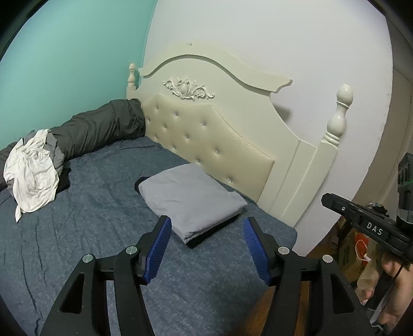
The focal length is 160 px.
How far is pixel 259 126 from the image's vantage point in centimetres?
54.3

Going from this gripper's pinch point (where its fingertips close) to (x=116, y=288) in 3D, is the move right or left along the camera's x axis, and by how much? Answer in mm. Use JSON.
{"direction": "left", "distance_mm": 41}

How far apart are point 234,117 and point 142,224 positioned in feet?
1.753

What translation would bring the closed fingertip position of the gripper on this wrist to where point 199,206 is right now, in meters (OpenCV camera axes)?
(-0.026, 0.064, 0.369)

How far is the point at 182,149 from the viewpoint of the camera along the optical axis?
847 mm

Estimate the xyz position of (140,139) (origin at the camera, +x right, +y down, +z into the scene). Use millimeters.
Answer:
(-475, -249, 1024)

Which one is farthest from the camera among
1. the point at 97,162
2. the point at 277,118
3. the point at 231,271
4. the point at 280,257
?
the point at 97,162

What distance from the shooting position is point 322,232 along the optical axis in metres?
0.561

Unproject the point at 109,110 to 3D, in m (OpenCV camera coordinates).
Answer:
(-0.689, -0.448, 0.886)

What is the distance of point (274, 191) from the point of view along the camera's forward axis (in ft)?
1.949

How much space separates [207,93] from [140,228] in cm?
60.8

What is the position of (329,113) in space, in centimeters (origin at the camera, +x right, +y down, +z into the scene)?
(44.7, -22.6, 42.2)

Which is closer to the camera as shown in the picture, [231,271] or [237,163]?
[231,271]

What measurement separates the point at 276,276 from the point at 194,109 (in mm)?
740

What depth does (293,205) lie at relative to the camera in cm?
53.9

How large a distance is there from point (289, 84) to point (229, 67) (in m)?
0.242

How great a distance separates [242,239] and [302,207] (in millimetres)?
260

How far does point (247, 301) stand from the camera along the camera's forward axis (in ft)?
1.043

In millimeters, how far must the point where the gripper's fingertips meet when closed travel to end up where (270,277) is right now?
76

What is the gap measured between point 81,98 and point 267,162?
1.346m

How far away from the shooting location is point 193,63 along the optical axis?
61.5 centimetres

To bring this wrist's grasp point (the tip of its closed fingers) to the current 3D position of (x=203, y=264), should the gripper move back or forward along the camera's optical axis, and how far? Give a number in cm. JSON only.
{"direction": "forward", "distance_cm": 27.6}

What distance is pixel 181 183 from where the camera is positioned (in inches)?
23.17

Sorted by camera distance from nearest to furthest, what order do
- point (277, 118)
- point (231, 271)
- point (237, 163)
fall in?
point (231, 271) → point (277, 118) → point (237, 163)

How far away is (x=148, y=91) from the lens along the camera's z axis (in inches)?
36.40

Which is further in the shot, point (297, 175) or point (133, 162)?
point (133, 162)

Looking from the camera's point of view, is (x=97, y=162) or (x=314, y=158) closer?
(x=314, y=158)
